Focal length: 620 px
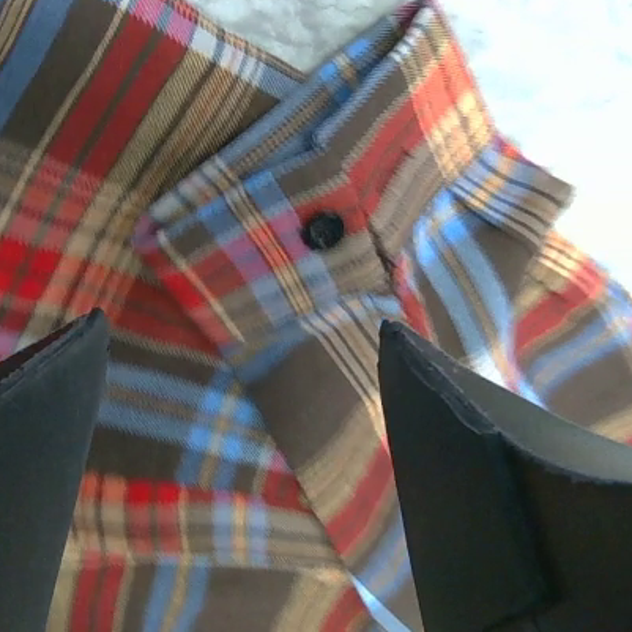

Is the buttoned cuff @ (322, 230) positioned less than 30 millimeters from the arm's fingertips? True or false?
False

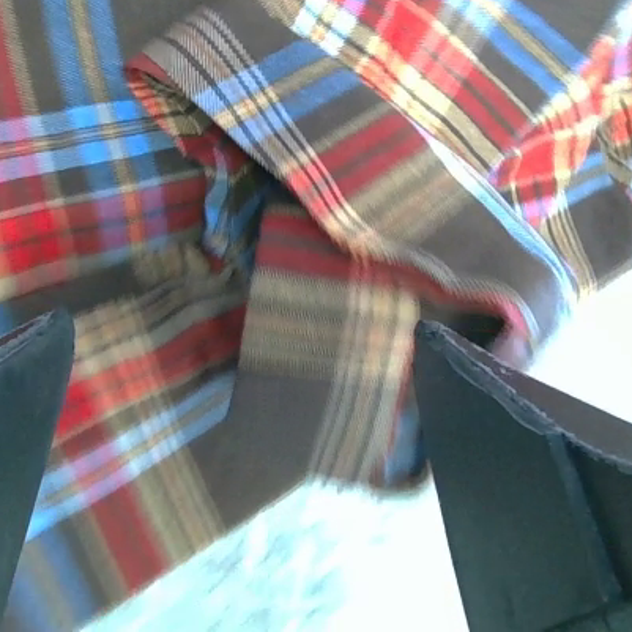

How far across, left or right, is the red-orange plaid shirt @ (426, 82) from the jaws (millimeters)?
66 to the right

